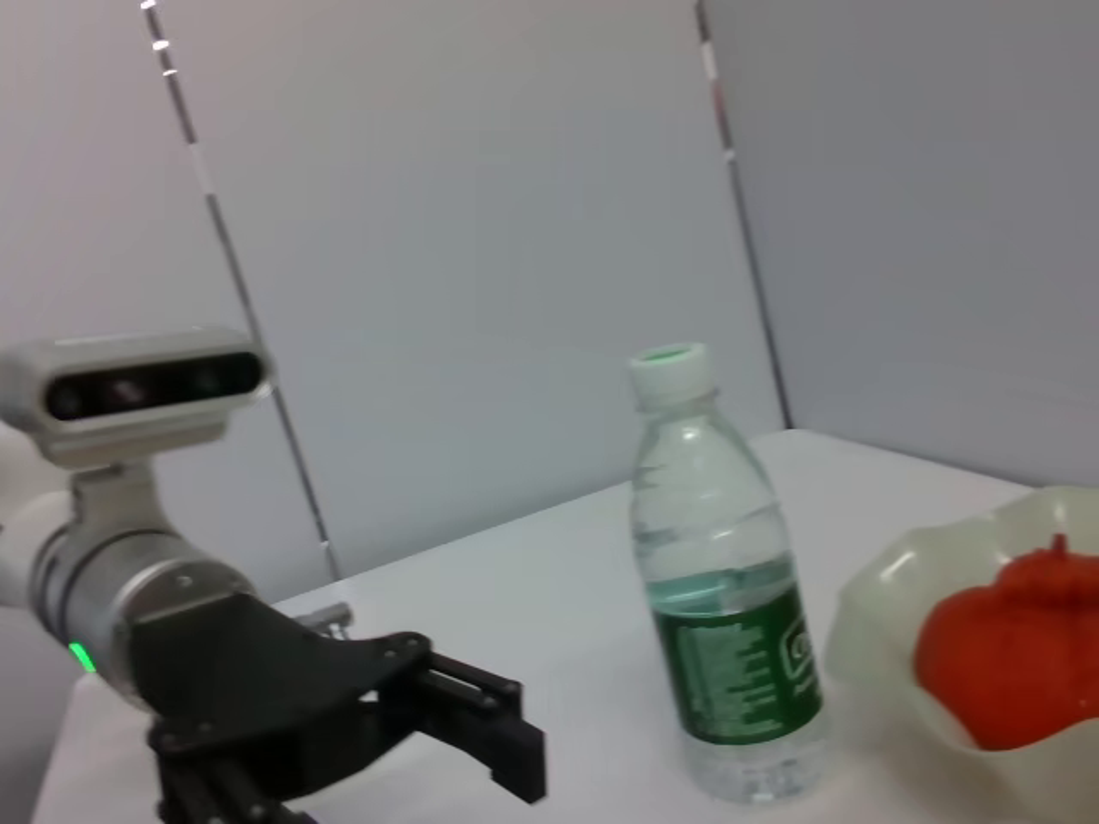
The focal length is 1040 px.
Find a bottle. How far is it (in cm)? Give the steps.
Position in the image: (722, 582)
Endpoints: (645, 593), (792, 555)
Apparent size = √((792 − 645)² + (593 − 555)²) = 152 px
True size ≈ 5.7 cm
Depth = focal length × true size / apparent size = 1040 × 5.7 / 152 = 39.0 cm
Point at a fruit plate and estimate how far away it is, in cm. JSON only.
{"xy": [893, 651], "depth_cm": 42.3}
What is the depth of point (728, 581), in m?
0.380
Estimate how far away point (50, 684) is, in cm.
75.1
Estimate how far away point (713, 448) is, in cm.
38.6
